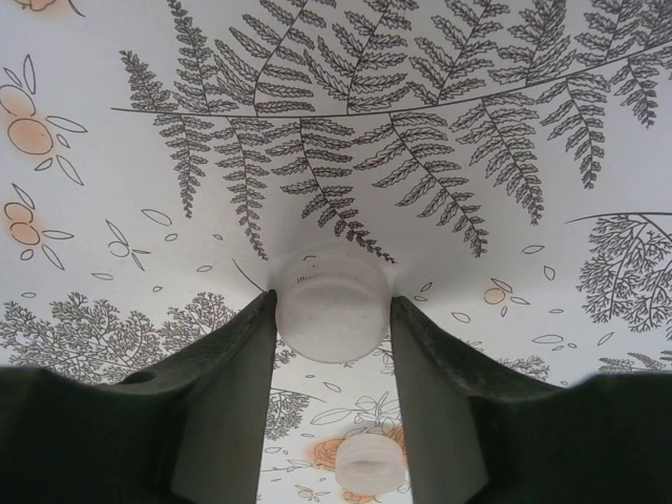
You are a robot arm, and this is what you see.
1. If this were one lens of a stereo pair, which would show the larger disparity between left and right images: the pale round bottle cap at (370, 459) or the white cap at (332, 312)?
The white cap
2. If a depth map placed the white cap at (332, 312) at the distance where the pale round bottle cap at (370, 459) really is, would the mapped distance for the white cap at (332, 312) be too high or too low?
Too high
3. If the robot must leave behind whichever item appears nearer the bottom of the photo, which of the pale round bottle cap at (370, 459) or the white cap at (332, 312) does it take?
The white cap
